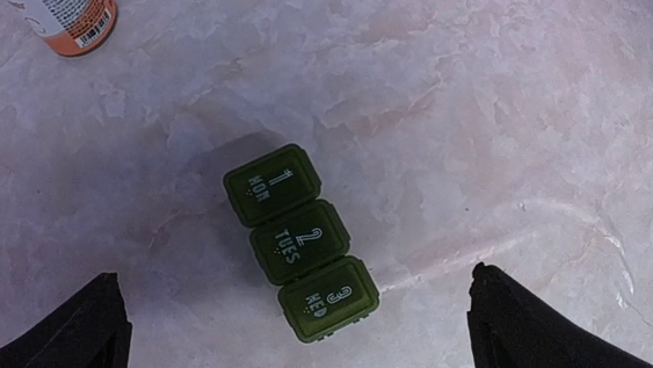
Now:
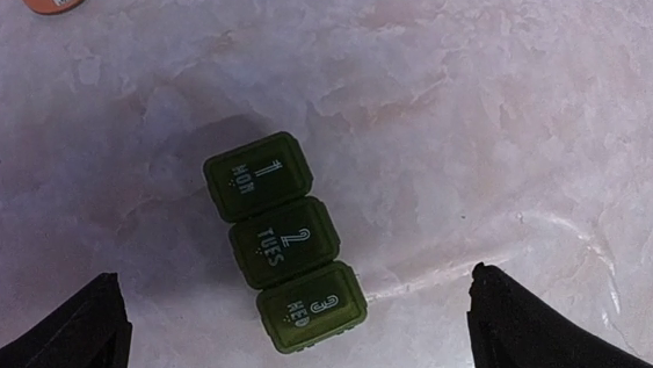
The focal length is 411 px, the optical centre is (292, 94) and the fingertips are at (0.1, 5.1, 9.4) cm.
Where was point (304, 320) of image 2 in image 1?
[322, 311]
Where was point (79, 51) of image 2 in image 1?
[104, 87]
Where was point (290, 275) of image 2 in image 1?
[307, 271]
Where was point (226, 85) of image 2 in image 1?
[239, 107]
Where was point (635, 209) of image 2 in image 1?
[639, 189]
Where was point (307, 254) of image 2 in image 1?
[321, 251]
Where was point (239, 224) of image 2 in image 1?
[258, 228]
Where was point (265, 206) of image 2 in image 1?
[280, 210]
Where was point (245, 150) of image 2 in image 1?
[259, 162]
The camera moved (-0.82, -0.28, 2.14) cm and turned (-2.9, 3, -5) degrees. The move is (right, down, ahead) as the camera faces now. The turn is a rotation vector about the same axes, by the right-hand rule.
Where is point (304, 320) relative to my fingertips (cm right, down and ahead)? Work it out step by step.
In image 1: (322, 311)
Lens distortion: noticeable, but triangulation still works here
Corrected for the turn = (322, 311) rotated by (2.9, -3, 5) degrees = (282, 286)
Parallax in y = 286 - 320 = -34 px
Pixels from centre = 286 - 94 = 192 px
Depth = (focal length × move down - pixels from centre × move ahead) / parallax = (411 × (-0.28) - 192 × 2.14) / (-34) = (-115.08 - 410.88) / (-34) = -525.96 / (-34) = 15.5 cm
Right of the camera ≈ 0.5 cm
Down from the camera ≈ 9.5 cm
From the fingertips = (right, down, depth) - fingertips = (0.5, 9.5, 15.5) - (0.1, 5.1, 9.4) = (0.4, 4.4, 6.1) cm
Between the fingers? no
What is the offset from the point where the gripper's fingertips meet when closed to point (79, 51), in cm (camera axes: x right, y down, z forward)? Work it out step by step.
In image 1: (104, 87)
Lens distortion: too large to triangulate
Depth by eye ≈ 20.1 cm
Right of the camera ≈ -11.6 cm
Down from the camera ≈ -2.3 cm
From the fingertips = (right, down, depth) - fingertips = (-11.6, -2.3, 20.1) - (0.1, 5.1, 9.4) = (-11.7, -7.4, 10.7) cm
Between the fingers? no
